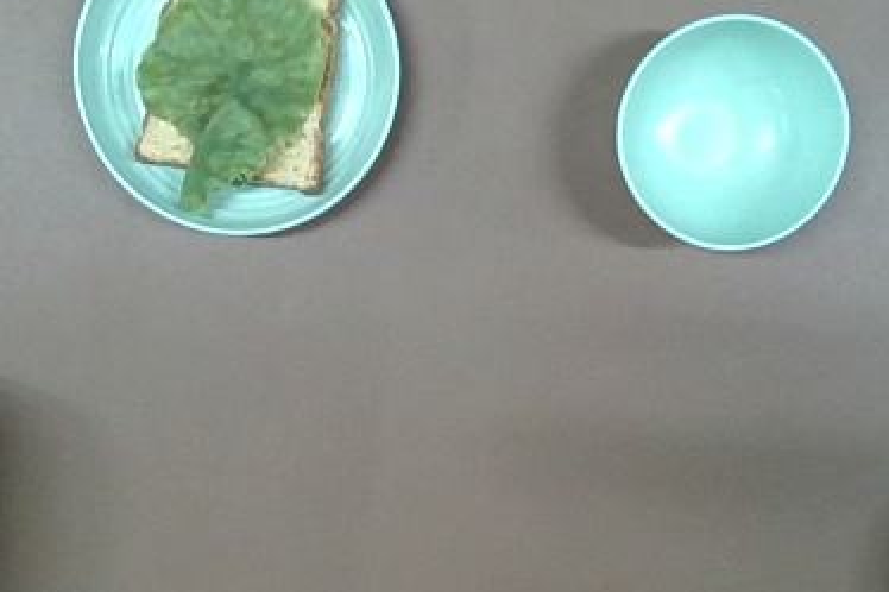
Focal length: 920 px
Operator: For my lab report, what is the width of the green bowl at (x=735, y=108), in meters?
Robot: approximately 0.132 meters
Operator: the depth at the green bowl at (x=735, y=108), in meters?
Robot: approximately 0.572 meters
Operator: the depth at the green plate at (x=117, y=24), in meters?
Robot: approximately 0.569 meters
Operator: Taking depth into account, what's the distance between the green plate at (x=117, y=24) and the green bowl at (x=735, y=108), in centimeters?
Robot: approximately 38.7 centimeters
